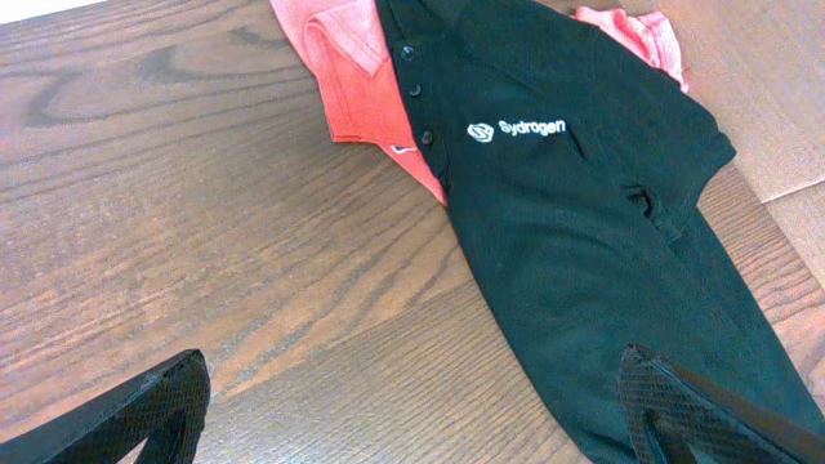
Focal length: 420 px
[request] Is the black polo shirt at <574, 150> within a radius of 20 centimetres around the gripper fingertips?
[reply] Nope.
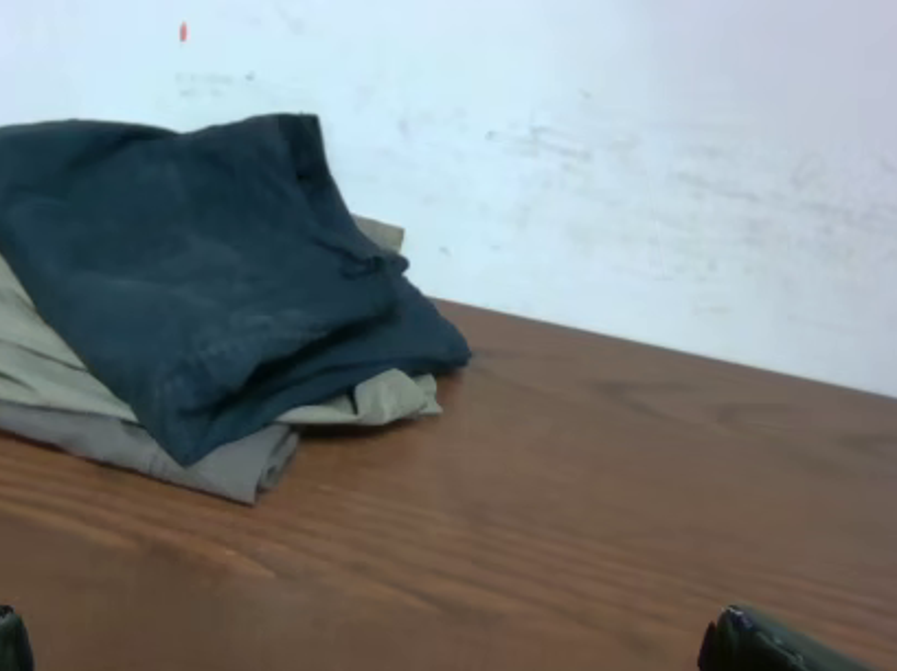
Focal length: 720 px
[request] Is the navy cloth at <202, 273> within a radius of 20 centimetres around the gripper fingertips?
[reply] Nope.
